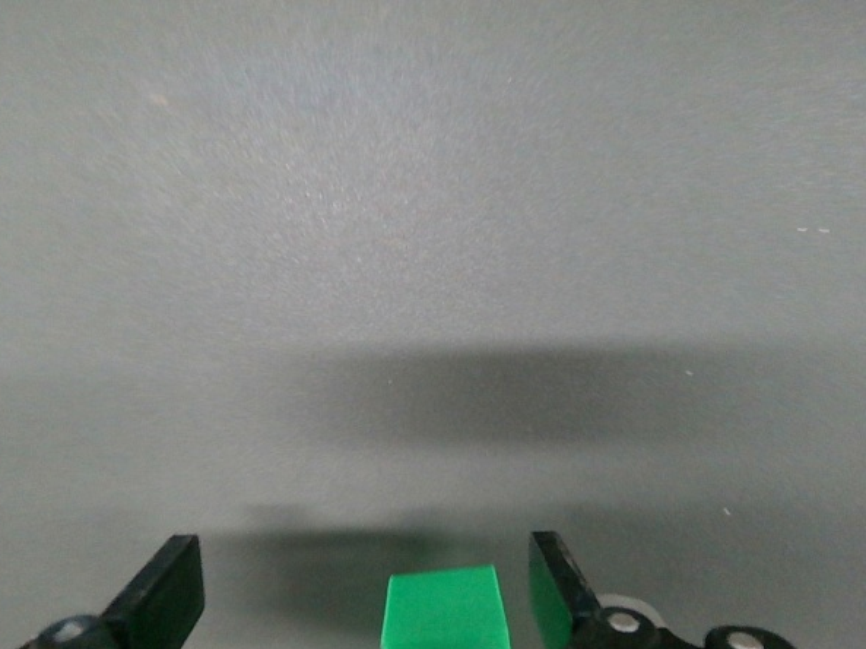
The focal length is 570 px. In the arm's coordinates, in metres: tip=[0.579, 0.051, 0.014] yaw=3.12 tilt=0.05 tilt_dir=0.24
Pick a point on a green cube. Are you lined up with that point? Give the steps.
Green cube: pixel (444, 632)
Going straight down, the gripper lands at: (373, 548)
Gap right in the picture ≈ 0.022 m
Gap up in the picture ≈ -0.012 m
Picture right, in the arm's axes = (cos(yaw), sin(yaw)) = (cos(3.12), sin(3.12)) = (-1.000, 0.022)
Picture up, in the arm's axes = (-sin(yaw), cos(yaw)) = (-0.022, -1.000)
Move = gap right × picture right + gap up × picture up = 0.022 × (-1.000, 0.022) + (-0.012) × (-0.022, -1.000) = (-0.022, 0.012) m
Target = tip + move = (0.579, 0.051) + (-0.022, 0.012) = (0.557, 0.063) m
Length of the move = √((-0.022)² + 0.012²) = 0.025 m
Lined up (within 0.02 m)? 0.025 ≥ 0.02, so no
